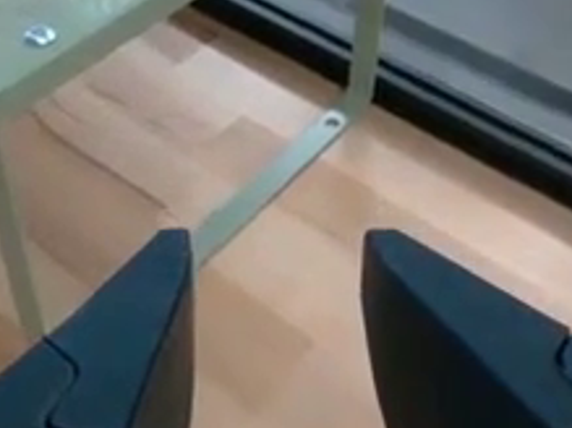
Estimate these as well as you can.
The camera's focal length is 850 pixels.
the point at <419, 223> depth (from camera) (mm) = 410
the point at <565, 3> distance from viewpoint (mm) = 2010
the point at <160, 186> depth from viewpoint (mm) = 411
true distance the point at <262, 244> to the point at <241, 215> (mm) = 19
range to the point at <262, 244> (mm) = 393
the point at <259, 236> depth estimate (mm) = 397
the point at <534, 317> vs the point at <241, 215> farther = point at <241, 215>
d(the point at <259, 236>, the point at <160, 186>) (mm) = 56
